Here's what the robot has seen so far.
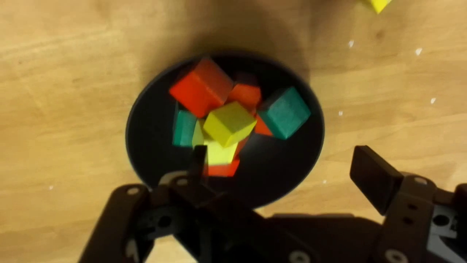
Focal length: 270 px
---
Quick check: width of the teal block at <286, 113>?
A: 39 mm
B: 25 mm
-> A
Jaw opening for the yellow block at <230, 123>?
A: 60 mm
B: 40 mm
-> B
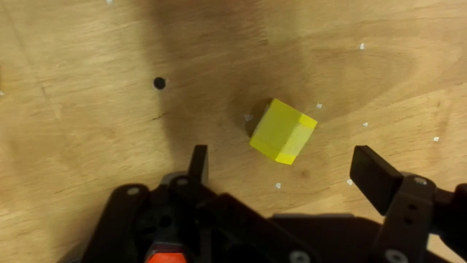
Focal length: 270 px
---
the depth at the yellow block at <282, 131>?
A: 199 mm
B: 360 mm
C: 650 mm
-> A
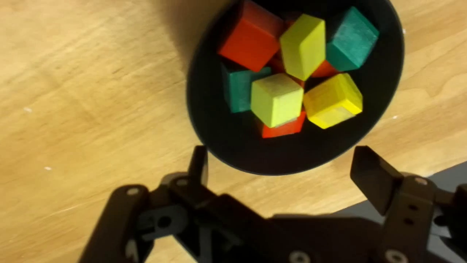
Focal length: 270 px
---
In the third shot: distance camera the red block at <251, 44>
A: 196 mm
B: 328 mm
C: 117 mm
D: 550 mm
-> A
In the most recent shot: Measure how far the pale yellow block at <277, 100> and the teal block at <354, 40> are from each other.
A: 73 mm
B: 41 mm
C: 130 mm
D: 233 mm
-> A
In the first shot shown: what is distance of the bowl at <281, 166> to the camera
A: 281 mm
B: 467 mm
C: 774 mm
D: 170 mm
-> A
